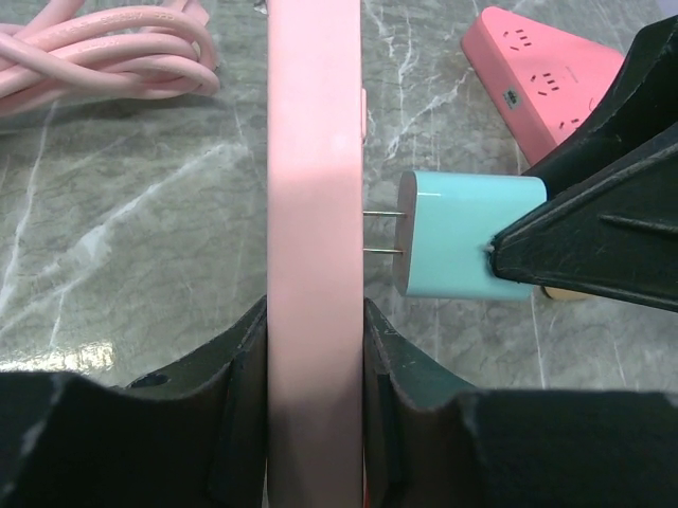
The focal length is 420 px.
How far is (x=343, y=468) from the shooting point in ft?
0.367

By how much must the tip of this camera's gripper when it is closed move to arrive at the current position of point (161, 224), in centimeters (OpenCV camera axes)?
(-7.7, -3.3, 4.4)

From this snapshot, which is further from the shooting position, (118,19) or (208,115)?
(208,115)

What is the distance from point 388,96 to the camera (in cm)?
28.5

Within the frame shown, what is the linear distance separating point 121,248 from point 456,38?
1.016 feet

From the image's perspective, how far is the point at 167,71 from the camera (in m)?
0.182

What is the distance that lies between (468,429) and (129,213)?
189 mm

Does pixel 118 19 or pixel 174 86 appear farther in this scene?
pixel 174 86

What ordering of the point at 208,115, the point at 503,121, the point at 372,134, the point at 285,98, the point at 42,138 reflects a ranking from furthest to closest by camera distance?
the point at 503,121, the point at 372,134, the point at 208,115, the point at 42,138, the point at 285,98

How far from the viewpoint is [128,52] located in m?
0.169

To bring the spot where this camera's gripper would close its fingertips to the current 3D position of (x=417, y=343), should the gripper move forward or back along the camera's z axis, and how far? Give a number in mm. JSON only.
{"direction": "forward", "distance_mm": 78}

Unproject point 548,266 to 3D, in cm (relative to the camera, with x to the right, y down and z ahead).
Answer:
(6.5, 0.3, 12.8)

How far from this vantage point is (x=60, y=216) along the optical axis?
177mm

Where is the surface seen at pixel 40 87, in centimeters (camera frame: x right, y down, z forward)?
(-12.1, -6.9, 16.7)

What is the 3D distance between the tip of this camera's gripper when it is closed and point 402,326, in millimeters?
91

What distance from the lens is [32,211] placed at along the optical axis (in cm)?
17.4

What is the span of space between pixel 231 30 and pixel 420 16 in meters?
0.166

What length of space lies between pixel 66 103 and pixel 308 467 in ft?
0.644

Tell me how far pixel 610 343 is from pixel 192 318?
0.281m

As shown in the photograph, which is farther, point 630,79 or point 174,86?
point 174,86

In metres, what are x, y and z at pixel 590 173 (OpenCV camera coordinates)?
(0.097, -0.032, 0.158)

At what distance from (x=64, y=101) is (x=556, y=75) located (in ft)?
1.080

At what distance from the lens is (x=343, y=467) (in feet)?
0.367

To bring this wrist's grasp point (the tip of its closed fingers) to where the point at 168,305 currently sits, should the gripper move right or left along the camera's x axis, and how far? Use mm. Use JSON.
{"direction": "left", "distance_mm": 69}

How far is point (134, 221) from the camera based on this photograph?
0.620ft

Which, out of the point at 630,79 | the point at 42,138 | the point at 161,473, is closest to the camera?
the point at 161,473

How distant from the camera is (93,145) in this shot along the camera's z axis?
19.3 cm
